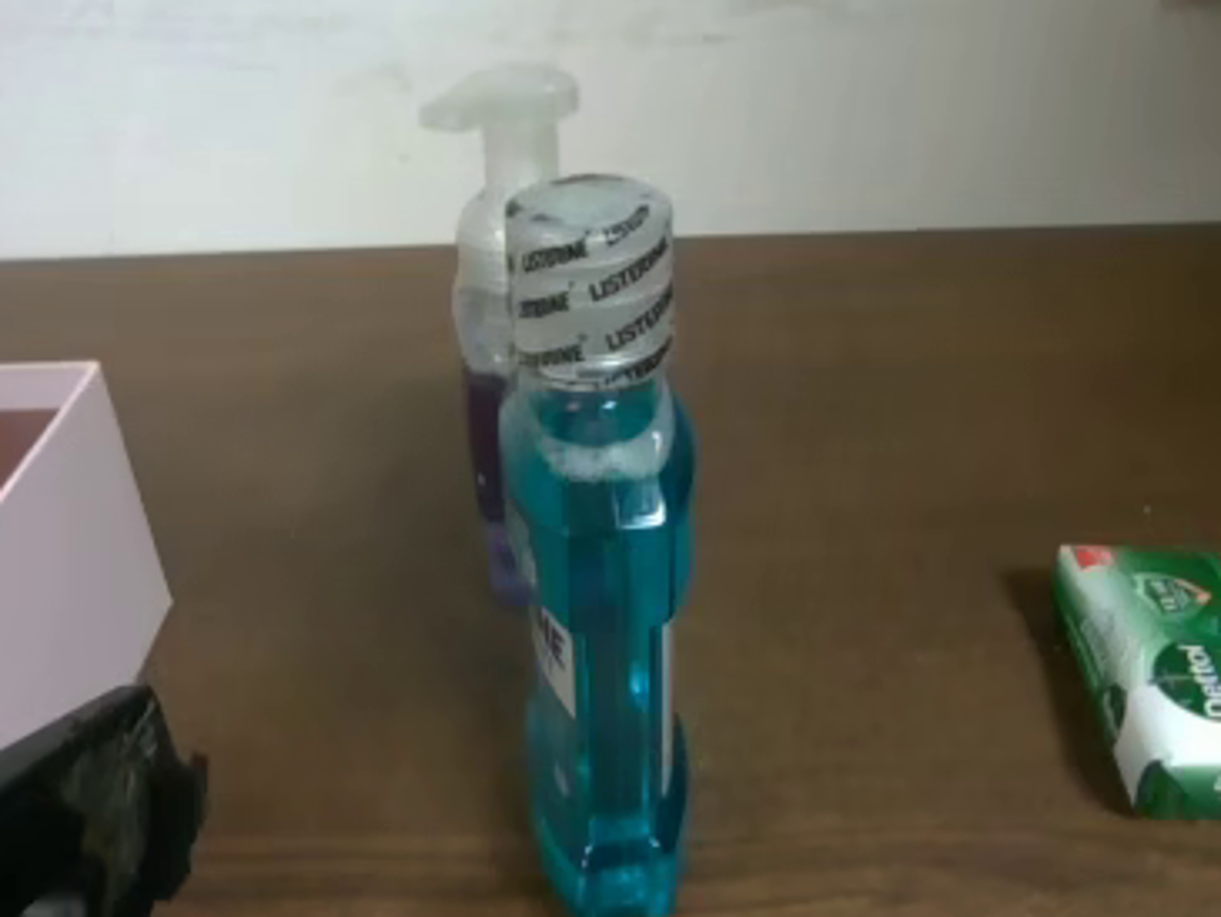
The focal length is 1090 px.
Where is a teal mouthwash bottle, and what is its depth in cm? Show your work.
Pixel: (593, 420)
Endpoints: (518, 558), (691, 544)
Size in pixels = √((691 − 518)² + (558 − 544)²) = 174 px
True size ≈ 3.5 cm
Distance = focal length × true size / size in pixels = 1090 × 3.5 / 174 = 21.9 cm
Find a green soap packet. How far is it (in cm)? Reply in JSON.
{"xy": [1195, 687], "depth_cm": 28.8}
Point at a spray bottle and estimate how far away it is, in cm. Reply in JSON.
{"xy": [506, 102], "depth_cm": 58.6}
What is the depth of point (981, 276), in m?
0.60
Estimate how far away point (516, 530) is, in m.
0.22
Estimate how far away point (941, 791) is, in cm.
29.7
